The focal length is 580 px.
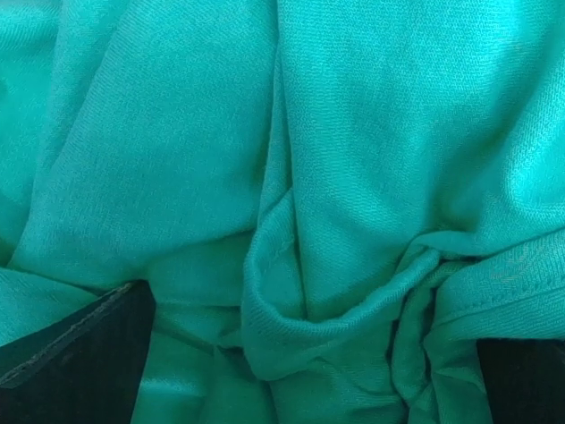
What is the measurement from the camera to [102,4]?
124mm

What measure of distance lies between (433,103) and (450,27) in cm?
1.4

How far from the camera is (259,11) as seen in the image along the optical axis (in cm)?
11.4

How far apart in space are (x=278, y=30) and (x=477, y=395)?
83 mm

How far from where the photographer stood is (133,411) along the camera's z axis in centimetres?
13.6

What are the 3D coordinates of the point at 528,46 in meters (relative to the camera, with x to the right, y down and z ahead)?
(0.046, -0.031, 0.106)

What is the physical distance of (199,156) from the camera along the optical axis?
12.1cm

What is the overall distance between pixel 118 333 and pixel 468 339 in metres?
0.07

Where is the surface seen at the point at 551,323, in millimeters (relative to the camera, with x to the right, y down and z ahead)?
(47, 20, 98)

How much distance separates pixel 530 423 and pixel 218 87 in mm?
89

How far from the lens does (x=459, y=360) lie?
4.52 inches

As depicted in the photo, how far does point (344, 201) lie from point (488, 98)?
33mm

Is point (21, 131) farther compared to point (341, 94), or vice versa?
point (21, 131)

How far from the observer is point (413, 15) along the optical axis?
0.11 metres

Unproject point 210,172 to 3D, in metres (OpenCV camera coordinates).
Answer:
(-0.015, -0.008, 0.122)

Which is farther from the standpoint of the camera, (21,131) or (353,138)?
(21,131)

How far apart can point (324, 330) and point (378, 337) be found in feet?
0.04

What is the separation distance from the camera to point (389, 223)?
0.11 meters

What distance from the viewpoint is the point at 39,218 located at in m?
0.13

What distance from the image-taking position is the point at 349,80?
0.11 m

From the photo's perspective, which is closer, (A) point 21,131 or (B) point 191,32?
(B) point 191,32
